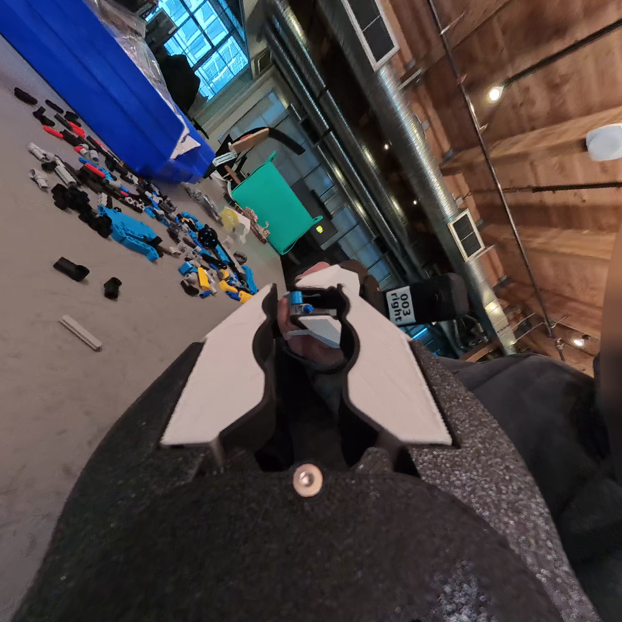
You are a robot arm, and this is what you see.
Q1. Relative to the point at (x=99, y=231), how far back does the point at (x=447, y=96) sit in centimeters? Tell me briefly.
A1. 302 centimeters farther.

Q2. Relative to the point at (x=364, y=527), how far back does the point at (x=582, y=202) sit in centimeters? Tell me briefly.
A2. 272 centimeters farther.

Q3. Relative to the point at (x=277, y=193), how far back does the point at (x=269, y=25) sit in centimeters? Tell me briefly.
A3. 336 centimeters farther.

